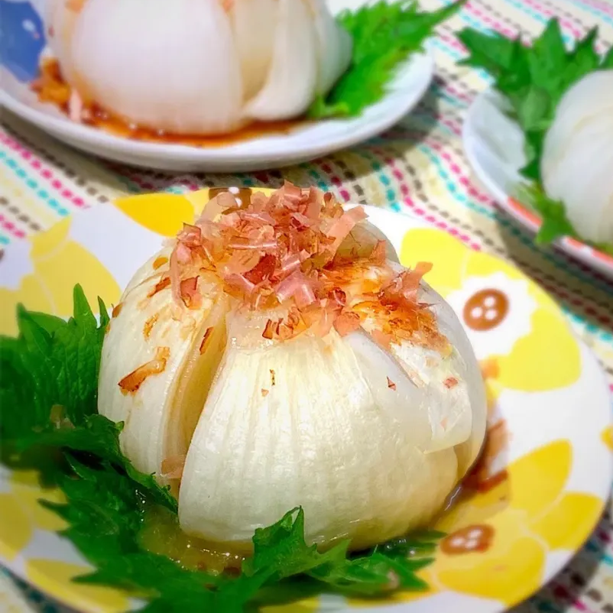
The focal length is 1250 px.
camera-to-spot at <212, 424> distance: 24 cm.
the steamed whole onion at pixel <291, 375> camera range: 24 cm.
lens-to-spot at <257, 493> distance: 24 cm.
